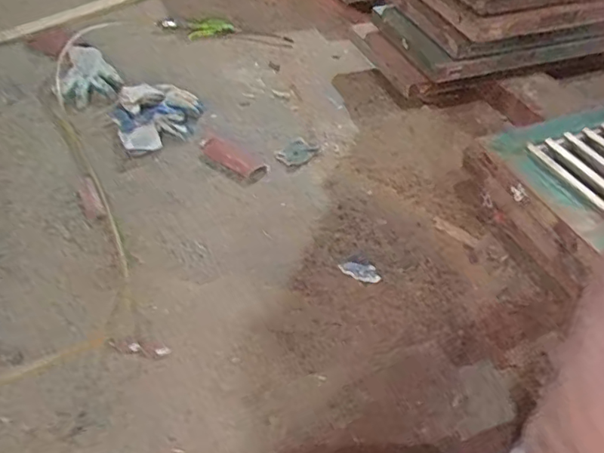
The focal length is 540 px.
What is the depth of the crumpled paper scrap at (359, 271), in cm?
87.2
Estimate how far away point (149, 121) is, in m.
1.063
